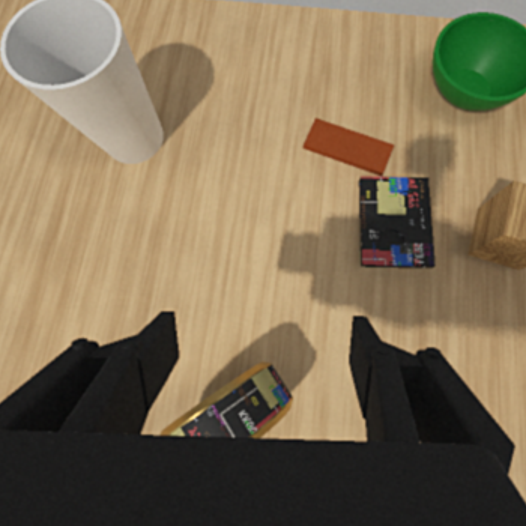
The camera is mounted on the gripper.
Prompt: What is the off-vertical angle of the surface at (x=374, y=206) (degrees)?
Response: 90

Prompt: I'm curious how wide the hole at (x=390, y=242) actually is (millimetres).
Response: 24

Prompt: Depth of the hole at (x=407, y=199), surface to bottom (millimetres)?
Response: 3

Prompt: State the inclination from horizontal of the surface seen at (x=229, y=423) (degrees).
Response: 12

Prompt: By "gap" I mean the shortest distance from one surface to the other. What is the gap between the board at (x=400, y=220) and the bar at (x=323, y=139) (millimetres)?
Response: 5

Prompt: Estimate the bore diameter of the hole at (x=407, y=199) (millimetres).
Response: 16

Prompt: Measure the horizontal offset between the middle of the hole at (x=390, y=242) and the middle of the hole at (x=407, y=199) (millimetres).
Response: 43

